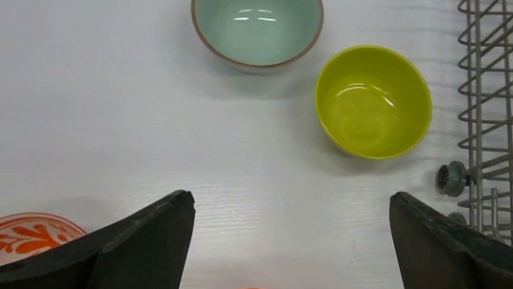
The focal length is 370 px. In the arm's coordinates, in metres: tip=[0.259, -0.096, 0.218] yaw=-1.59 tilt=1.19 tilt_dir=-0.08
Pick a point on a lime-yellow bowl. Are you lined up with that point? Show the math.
Lime-yellow bowl: at (373, 97)
Spot straight below the gripper: (269, 241)
Gap right in the image ≈ 0.105 m
Gap up in the image ≈ 0.146 m
Image right, in the arm's axes = (cos(yaw), sin(yaw)) = (cos(-1.59), sin(-1.59)) = (-0.019, -1.000)
Image up, in the arm's axes = (-sin(yaw), cos(yaw)) = (1.000, -0.019)
Move = gap right × image right + gap up × image up = 0.105 × (-0.019, -1.000) + 0.146 × (1.000, -0.019) = (0.144, -0.108) m
Goal = tip + move = (0.259, -0.096) + (0.144, -0.108) = (0.403, -0.204) m
Distance to move = √(0.144² + (-0.108)²) = 0.180 m
Lined up (within 0.02 m)? 0.180 ≥ 0.02, so no
